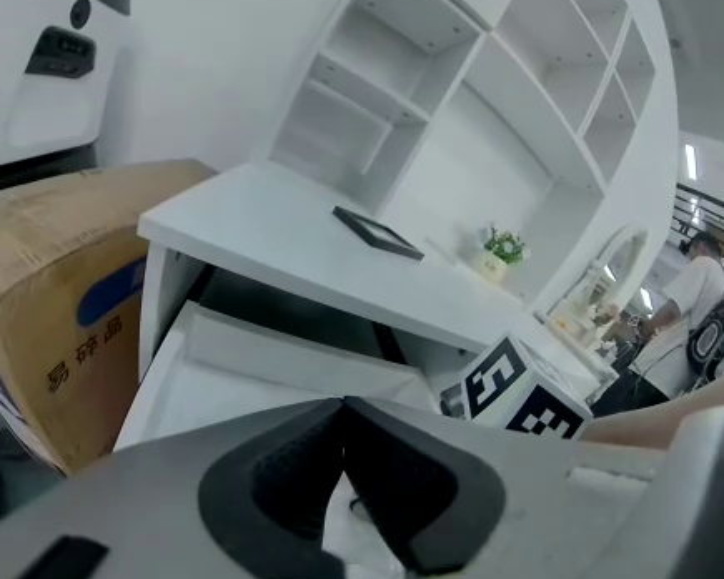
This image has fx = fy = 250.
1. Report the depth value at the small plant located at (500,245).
0.769 meters from the camera.
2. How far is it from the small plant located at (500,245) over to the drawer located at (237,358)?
Close to 0.810 meters.
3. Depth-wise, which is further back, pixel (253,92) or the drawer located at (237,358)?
Pixel (253,92).
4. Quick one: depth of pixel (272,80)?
Estimated at 0.509 meters.
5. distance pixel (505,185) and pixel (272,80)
Best guess: 0.852 meters.
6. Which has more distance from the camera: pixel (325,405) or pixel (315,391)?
Pixel (315,391) is farther.
